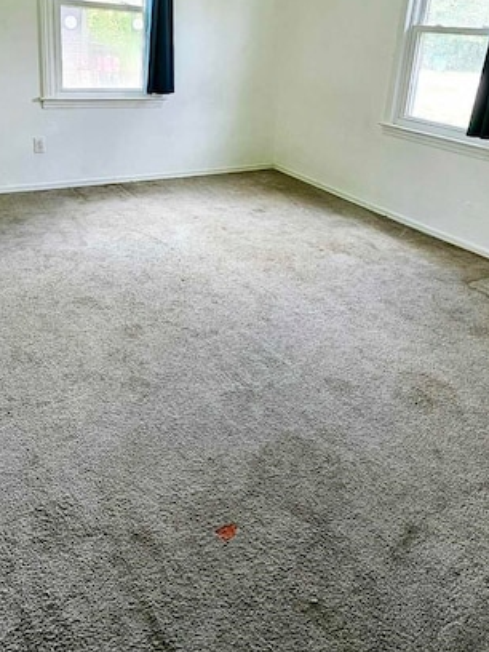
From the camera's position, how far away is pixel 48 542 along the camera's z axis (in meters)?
1.53

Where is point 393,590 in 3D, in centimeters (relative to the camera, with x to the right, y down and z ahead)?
(36, 61, 151)

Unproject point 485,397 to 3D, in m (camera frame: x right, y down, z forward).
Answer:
(0.93, 0.23, 2.21)

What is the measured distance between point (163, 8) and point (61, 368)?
2943 mm

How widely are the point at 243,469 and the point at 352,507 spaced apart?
1.10 feet

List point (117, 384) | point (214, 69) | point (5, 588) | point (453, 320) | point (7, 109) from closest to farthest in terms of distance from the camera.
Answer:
point (5, 588)
point (117, 384)
point (453, 320)
point (7, 109)
point (214, 69)

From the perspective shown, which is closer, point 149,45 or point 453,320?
point 453,320

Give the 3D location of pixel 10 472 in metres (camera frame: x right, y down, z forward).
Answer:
(-0.70, 0.40, 1.70)

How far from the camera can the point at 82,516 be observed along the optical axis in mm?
1599

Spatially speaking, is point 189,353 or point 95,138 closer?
point 189,353

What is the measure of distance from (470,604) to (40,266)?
234 centimetres

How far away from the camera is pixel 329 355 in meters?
2.37

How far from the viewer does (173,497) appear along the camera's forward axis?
5.52 ft

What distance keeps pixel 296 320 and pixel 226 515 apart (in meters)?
1.14

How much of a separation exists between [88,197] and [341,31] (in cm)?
244

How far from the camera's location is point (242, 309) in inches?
104

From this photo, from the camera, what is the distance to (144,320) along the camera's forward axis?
2.48 m

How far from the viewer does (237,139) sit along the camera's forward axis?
186 inches

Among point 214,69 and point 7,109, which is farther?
point 214,69

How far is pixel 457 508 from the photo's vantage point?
175 cm

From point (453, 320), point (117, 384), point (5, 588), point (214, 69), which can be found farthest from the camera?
point (214, 69)

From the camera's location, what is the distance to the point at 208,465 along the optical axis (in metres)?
1.80

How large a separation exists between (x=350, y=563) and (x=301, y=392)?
69 cm
